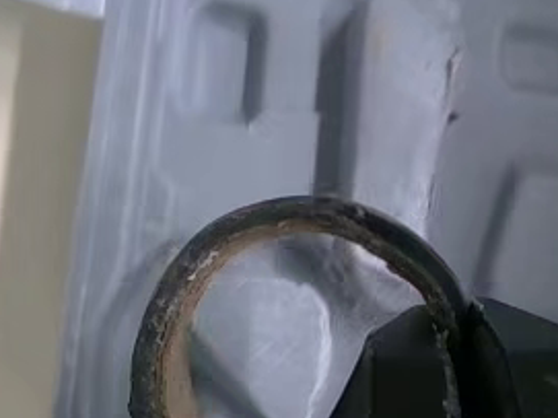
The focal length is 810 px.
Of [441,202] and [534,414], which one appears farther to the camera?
[441,202]

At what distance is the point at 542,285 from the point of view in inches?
5.69

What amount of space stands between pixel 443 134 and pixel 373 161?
0.052ft

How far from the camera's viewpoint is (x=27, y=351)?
0.451 ft

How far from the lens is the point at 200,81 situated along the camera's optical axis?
0.468 ft

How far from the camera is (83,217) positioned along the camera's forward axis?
5.22 inches

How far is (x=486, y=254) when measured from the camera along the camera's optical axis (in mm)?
144

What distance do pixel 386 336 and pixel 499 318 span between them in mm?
13

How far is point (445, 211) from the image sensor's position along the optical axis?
0.475 feet

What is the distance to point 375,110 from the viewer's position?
145 millimetres

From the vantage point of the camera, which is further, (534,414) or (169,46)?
(169,46)

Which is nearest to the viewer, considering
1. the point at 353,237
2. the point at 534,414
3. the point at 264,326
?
the point at 534,414

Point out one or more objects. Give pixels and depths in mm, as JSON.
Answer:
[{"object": "black tape roll", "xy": [157, 398], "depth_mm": 98}]

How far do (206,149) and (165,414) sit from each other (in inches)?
2.13

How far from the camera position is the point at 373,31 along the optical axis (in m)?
0.15

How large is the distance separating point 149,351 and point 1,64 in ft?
0.24

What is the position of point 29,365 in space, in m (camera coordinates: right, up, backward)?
(-0.040, -0.026, -0.137)

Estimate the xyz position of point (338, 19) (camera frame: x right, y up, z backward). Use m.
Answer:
(0.011, 0.034, -0.150)
